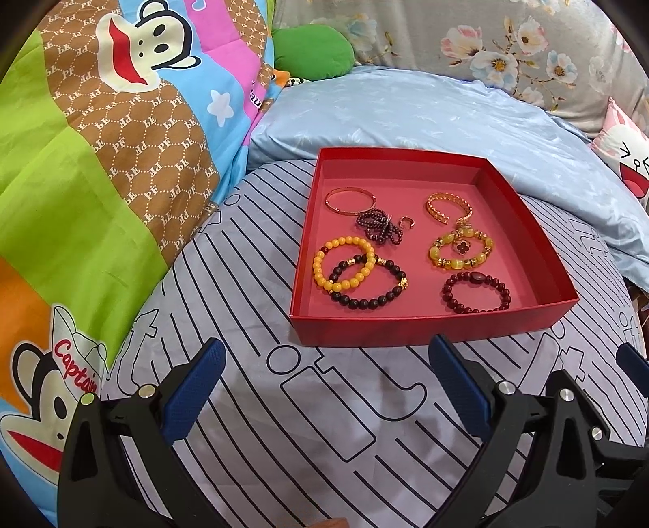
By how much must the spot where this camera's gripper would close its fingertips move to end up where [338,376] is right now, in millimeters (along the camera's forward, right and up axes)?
(39, 10, -47)

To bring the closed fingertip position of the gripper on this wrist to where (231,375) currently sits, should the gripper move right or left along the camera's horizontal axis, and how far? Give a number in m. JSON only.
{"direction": "left", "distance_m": 0.072}

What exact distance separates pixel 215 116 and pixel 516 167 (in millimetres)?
481

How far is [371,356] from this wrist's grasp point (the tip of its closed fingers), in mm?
67

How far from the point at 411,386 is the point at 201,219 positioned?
12.15 inches

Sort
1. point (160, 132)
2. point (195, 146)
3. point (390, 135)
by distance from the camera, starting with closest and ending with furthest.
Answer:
1. point (160, 132)
2. point (195, 146)
3. point (390, 135)

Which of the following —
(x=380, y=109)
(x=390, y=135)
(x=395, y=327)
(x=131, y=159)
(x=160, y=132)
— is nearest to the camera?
(x=395, y=327)

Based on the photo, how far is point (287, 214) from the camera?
29.0 centimetres

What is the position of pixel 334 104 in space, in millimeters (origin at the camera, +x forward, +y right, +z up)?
(463, 22, 346)

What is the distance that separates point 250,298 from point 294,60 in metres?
0.842

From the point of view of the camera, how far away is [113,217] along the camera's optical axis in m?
0.195

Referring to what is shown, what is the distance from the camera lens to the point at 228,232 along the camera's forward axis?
27.6cm

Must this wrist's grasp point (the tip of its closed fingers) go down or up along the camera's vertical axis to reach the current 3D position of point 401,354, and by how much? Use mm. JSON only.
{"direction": "down", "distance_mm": 34}

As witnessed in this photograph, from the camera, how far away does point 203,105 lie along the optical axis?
26.6cm

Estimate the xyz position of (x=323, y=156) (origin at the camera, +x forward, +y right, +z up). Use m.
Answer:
(0.304, -0.001, 0.139)

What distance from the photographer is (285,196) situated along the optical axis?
31.5 cm

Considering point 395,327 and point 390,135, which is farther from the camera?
point 390,135

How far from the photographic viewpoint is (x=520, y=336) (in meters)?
0.166

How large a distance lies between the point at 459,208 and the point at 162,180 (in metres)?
0.361

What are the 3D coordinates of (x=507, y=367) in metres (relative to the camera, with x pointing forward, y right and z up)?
(0.152, 0.150, -0.085)

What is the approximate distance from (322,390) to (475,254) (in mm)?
201

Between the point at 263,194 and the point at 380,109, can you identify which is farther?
the point at 380,109

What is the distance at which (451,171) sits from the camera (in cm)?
30.1

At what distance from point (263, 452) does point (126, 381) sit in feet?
0.488

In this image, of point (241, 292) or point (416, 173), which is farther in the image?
point (416, 173)

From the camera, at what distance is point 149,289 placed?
22.6 cm

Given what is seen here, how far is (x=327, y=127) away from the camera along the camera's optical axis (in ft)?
1.217
